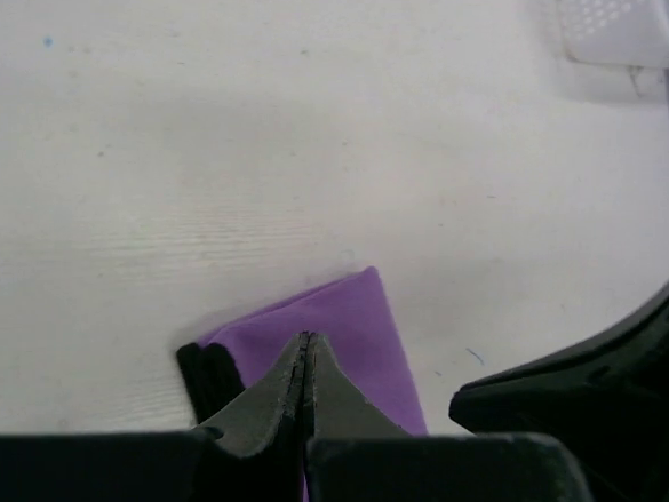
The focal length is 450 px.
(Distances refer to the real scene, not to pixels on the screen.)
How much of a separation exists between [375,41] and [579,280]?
1.051 feet

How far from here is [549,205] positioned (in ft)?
1.482

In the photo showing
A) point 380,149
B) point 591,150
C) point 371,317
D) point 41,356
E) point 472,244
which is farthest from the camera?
point 591,150

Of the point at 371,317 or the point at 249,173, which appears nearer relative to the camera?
the point at 249,173

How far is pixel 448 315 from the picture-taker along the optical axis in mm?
365

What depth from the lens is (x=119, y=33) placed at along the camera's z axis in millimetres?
256

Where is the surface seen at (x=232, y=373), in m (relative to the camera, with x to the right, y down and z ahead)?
(-0.057, 0.068, 0.247)

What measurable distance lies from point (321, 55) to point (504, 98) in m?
0.203

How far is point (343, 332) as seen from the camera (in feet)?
0.970

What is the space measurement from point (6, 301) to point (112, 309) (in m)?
0.048

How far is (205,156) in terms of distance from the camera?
0.901 ft

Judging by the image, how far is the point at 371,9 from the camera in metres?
0.356

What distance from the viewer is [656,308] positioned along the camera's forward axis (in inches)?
6.01

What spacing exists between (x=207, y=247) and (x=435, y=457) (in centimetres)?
25.3

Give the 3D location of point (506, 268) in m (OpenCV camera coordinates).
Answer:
(0.158, 0.016, 0.408)

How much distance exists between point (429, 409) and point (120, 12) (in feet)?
1.115

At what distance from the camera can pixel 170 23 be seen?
272mm

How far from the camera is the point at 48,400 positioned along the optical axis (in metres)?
0.220

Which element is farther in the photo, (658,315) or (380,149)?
(380,149)

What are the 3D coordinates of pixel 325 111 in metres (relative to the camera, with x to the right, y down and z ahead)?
(-0.007, -0.100, 0.324)

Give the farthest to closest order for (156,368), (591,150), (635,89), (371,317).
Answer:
(635,89), (591,150), (371,317), (156,368)

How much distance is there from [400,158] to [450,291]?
116 mm

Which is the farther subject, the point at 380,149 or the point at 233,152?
the point at 380,149
